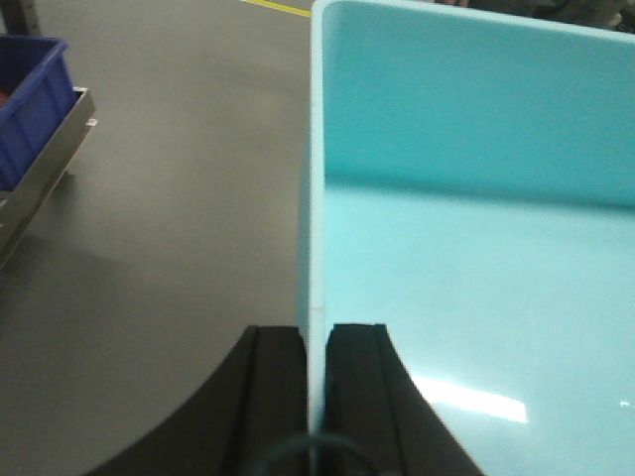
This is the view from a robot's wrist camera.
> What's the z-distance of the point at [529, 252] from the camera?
24.3 cm
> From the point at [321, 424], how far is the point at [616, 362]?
21.1 cm
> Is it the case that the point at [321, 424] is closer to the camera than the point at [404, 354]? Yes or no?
yes
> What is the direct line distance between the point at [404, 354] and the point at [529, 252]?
8.8 cm
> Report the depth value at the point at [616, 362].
23.0 cm
